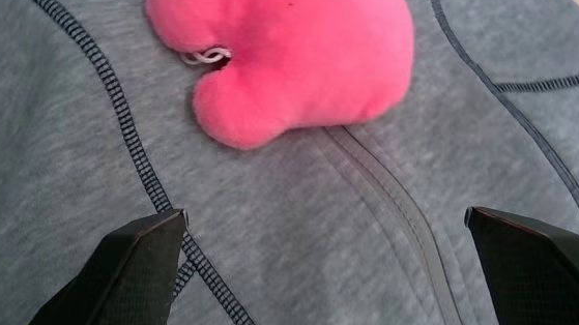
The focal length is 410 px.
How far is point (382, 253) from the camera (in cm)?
15.5
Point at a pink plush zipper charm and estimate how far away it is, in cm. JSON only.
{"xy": [308, 13], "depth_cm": 13.7}
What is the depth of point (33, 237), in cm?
12.4
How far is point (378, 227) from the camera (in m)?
0.158
